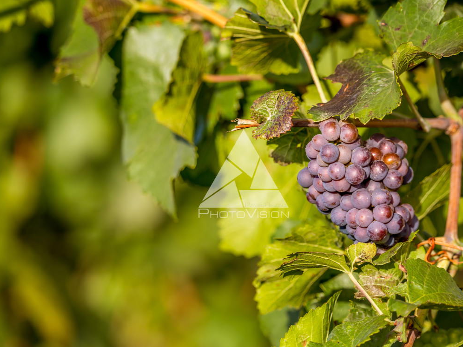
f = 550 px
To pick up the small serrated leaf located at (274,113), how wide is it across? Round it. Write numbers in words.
four centimetres

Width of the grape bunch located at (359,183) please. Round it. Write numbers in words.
seven centimetres

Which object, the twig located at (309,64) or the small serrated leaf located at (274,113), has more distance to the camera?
the twig

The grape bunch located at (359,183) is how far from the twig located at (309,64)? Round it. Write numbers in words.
eleven centimetres

